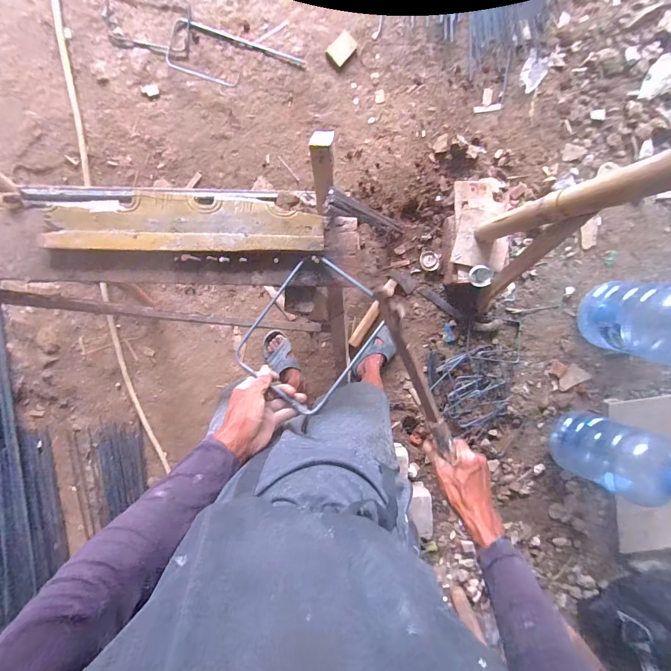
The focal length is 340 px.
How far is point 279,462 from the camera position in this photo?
1.451 ft

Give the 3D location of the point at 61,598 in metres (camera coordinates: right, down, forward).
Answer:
(-0.229, 0.219, 0.285)

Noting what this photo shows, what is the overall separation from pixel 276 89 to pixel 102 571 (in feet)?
4.616

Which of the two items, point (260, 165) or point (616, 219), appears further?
point (616, 219)

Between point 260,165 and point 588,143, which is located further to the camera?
point 588,143

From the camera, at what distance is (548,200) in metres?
0.856

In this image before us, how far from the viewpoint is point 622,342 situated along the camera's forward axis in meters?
1.308

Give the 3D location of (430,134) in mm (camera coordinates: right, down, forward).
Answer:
(363, -771, 1305)

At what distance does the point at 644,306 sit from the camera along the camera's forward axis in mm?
1247

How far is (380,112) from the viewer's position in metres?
1.278

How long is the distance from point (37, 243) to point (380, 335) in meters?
1.134

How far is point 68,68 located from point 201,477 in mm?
1545

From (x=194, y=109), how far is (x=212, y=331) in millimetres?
810

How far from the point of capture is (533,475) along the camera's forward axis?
171.1 centimetres

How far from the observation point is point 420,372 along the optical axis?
4.935 feet

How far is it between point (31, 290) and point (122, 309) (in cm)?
94.4

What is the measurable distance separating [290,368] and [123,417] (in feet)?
2.596

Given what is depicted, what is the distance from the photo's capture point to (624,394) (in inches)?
63.35

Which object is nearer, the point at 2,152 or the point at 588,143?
the point at 2,152

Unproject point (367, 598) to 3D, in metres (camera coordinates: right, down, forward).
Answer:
(0.022, 0.180, 0.234)

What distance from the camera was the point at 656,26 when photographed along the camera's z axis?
55.20 inches
